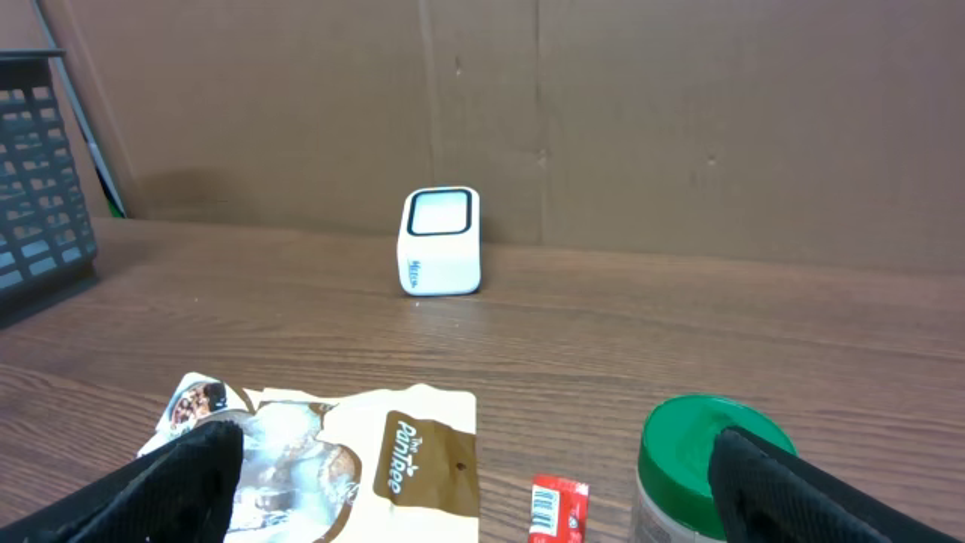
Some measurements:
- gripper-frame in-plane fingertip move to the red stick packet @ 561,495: 5 centimeters to the right and 17 centimeters down
